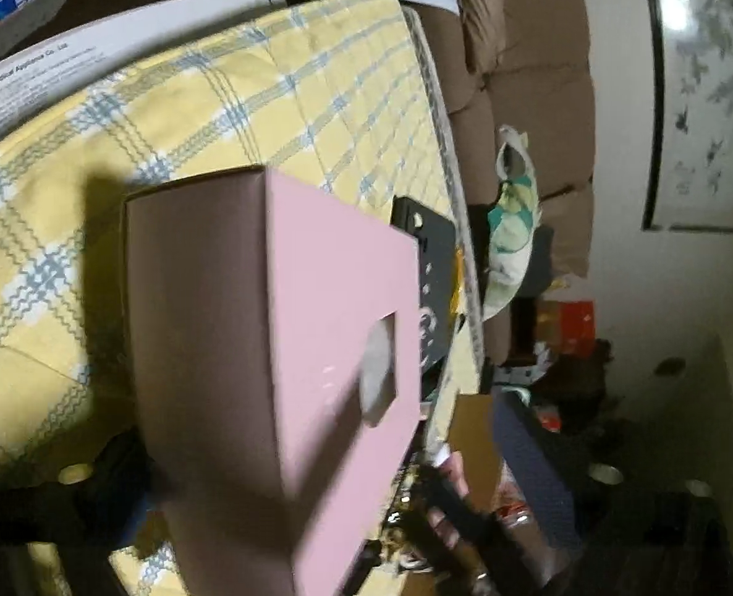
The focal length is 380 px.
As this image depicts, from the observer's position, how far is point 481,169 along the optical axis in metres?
1.033

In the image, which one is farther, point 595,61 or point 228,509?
point 595,61

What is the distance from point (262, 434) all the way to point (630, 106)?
6.742 ft

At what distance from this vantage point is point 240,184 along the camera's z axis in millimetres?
69

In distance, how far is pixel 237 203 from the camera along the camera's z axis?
0.069 m

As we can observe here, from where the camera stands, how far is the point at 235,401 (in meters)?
0.073

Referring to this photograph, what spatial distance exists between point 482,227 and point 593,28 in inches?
45.41

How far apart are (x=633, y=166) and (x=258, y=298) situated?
2184mm

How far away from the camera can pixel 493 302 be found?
50.73 inches

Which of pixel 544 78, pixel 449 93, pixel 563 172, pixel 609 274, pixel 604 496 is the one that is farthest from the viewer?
pixel 609 274

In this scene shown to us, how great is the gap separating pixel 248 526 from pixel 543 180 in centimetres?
182.2

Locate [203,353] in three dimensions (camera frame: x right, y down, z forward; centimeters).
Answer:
(-3.3, 1.2, 7.3)

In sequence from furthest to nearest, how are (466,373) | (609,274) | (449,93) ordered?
(609,274), (449,93), (466,373)

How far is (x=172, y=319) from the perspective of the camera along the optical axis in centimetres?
7.4

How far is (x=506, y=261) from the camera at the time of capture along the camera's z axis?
116.4 centimetres

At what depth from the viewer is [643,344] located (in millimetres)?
2482

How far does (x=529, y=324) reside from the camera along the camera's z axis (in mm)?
1871

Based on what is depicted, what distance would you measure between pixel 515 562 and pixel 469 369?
0.467m

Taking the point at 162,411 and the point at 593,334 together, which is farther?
the point at 593,334

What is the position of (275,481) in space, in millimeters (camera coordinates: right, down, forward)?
(-19, 40, 74)

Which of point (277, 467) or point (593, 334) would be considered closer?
point (277, 467)

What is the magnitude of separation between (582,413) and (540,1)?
289.0 centimetres

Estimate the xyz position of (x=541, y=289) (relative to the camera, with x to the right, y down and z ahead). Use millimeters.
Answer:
(888, -38, 1803)
